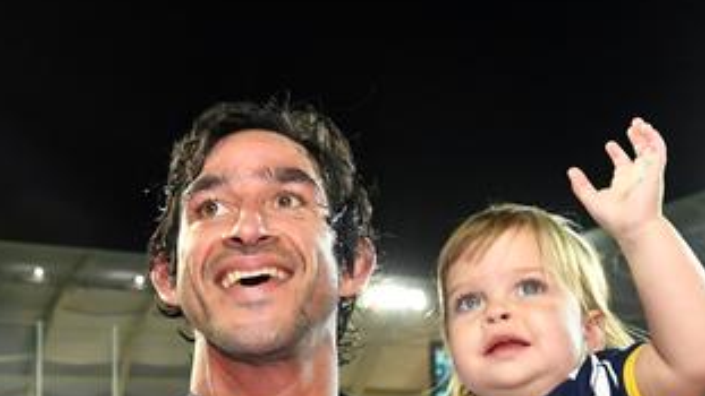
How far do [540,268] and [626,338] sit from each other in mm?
426

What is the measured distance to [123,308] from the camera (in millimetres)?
43909

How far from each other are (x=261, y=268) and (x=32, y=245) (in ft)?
124

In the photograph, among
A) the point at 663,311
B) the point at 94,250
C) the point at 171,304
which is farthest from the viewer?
the point at 94,250

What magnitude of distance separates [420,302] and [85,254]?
11301mm

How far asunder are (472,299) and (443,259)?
0.64 feet

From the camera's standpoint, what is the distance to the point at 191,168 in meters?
3.54

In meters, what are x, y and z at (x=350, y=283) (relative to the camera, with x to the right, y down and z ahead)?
(-0.01, 0.27, 3.90)

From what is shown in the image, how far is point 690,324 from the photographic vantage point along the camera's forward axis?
2.92 meters

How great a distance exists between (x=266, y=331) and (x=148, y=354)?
43.0m

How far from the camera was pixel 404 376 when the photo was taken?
4926 cm

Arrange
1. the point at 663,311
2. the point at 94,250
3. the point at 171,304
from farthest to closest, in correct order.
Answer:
the point at 94,250 → the point at 171,304 → the point at 663,311

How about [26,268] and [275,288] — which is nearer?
[275,288]

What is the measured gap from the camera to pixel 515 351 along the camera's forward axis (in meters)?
3.20

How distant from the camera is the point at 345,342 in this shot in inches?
184

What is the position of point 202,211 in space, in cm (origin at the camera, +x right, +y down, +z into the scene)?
(-40, 4, 330)

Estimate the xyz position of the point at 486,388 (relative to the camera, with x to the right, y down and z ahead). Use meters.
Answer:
(0.34, 0.49, 3.23)

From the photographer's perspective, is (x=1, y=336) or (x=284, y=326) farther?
(x=1, y=336)

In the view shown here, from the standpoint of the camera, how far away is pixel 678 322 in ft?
9.59

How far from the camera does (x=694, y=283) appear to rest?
2938 millimetres

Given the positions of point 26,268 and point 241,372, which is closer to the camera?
point 241,372

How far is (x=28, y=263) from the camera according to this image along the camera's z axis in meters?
40.5

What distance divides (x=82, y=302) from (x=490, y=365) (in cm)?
4115
